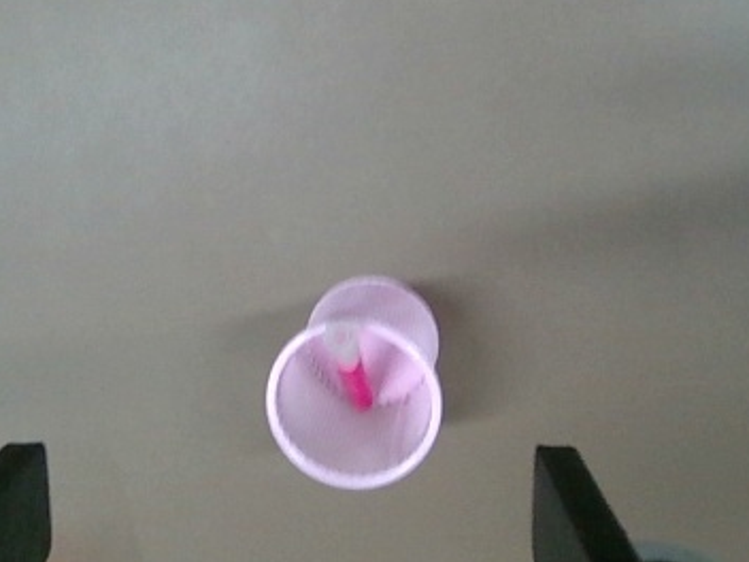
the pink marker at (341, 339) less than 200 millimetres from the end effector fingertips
no
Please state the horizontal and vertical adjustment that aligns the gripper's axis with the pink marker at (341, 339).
right: 8 millimetres and down: 39 millimetres
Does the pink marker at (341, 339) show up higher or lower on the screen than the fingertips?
higher
